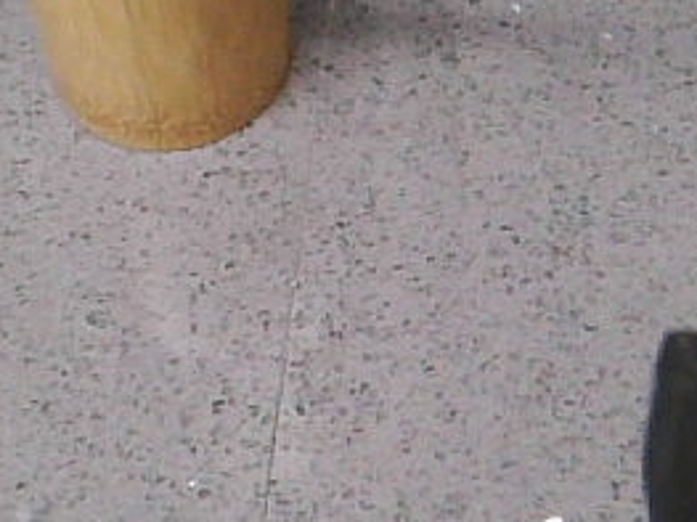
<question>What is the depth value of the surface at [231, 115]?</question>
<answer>~40.0 cm.</answer>
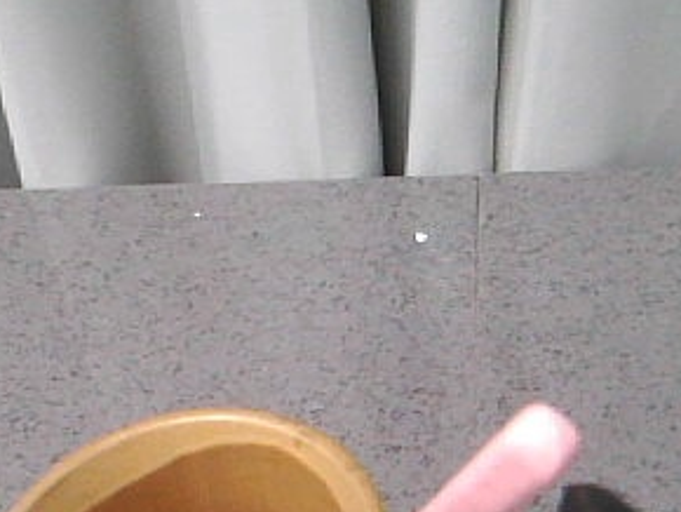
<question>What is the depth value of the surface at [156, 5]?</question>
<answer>~56.0 cm.</answer>
